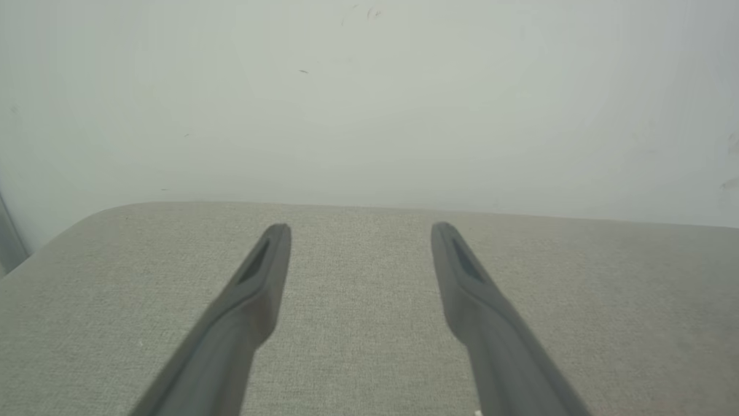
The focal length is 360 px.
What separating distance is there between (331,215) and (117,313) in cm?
26.3

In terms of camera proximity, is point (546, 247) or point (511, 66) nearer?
point (546, 247)

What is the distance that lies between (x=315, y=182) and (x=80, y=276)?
0.395 m

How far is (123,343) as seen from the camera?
28.9 cm

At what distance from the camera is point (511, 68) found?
586mm

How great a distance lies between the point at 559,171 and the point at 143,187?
2.622 ft

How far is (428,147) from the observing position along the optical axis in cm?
65.2

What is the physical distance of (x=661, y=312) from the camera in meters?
0.346

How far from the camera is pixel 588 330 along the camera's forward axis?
0.321 meters

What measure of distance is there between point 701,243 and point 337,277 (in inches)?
19.65

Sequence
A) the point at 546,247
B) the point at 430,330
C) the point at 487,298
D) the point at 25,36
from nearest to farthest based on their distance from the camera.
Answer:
the point at 487,298
the point at 430,330
the point at 546,247
the point at 25,36

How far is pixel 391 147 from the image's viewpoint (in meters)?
0.652

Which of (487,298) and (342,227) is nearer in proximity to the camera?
(487,298)

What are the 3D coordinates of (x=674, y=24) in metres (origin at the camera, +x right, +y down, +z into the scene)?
(0.490, -0.295, 0.550)

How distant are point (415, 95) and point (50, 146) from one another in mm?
680

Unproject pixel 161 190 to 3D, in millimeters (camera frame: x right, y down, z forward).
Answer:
(-405, -35, 698)

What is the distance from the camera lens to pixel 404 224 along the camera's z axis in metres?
0.479

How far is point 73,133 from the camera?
645mm

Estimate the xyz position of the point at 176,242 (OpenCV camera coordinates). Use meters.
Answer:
(-0.224, 0.040, 0.418)

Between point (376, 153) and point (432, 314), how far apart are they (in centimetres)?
38.5

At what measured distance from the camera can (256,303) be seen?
81 millimetres

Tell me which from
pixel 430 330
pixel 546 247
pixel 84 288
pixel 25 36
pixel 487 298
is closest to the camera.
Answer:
pixel 487 298

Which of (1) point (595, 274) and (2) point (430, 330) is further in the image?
(1) point (595, 274)
